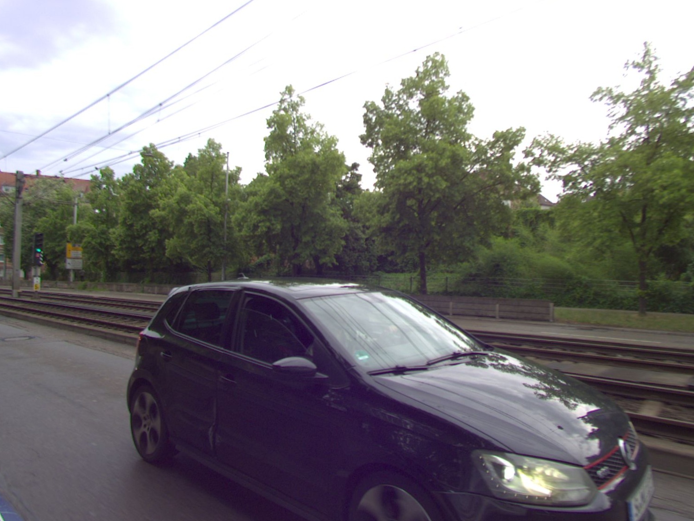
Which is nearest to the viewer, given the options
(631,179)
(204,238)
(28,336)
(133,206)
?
(28,336)

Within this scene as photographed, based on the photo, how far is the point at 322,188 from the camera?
92.9 feet

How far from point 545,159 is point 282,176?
1475 centimetres

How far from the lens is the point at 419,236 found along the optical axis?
21995 mm

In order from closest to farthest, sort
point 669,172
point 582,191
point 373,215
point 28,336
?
point 28,336, point 669,172, point 582,191, point 373,215

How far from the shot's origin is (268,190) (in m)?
26.7

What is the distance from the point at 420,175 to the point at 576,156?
5999 mm

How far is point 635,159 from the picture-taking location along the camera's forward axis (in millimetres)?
15312

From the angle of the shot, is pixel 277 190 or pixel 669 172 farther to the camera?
pixel 277 190

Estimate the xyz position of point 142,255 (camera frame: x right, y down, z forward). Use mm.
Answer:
(-21229, -507, 48576)

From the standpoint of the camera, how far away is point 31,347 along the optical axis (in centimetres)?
950

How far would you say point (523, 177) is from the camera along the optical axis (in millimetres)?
21915

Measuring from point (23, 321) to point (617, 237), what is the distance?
64.4ft

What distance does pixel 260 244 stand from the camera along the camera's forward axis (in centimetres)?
3198

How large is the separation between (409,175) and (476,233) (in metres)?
4.97

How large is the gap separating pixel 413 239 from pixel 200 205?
15.3m

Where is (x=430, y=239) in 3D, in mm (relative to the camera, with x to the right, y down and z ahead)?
(3948, -942, 21776)

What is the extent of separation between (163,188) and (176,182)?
5.81 ft

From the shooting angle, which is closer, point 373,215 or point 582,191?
point 582,191

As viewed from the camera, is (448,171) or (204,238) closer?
(448,171)

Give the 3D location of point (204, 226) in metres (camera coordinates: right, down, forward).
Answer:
(-10.59, -2.42, 34.57)

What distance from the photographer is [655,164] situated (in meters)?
16.3

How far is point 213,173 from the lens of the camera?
3628cm
